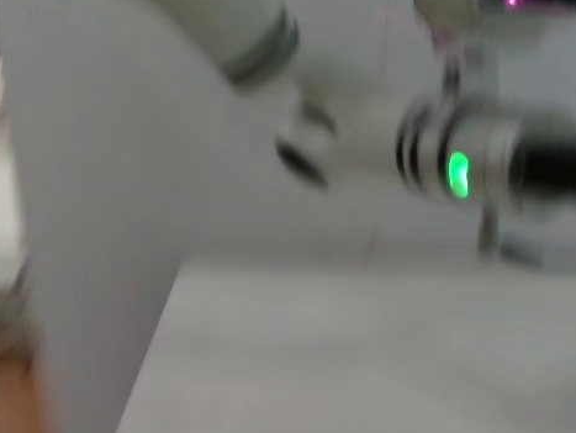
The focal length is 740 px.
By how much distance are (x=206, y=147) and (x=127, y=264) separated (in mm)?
171

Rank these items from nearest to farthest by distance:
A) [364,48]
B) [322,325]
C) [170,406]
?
[170,406] < [322,325] < [364,48]

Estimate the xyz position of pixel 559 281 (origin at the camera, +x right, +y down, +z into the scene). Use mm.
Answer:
(247, 60, 680)

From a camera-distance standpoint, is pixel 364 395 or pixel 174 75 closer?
pixel 364 395

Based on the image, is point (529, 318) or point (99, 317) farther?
point (99, 317)

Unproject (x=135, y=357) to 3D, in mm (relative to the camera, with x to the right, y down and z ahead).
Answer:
(-187, 172, 910)

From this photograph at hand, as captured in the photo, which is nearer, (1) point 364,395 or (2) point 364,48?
(1) point 364,395

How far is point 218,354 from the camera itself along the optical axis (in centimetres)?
55.0

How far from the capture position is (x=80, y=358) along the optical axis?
91.3 cm

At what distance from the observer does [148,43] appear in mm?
760

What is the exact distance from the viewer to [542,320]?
0.611m

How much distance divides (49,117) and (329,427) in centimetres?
48.6

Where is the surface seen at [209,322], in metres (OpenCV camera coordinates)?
(-0.064, 0.085, 0.598)

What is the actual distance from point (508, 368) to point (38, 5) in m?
0.555

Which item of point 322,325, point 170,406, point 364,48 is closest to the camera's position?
point 170,406

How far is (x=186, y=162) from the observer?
805 millimetres

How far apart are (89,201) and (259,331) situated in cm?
32.8

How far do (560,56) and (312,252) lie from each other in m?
0.320

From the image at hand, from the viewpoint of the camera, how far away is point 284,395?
1.641 ft

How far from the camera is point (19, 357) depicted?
70.95 inches

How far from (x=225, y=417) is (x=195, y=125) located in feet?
1.280

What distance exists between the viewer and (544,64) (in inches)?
30.18

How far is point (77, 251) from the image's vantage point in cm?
85.1
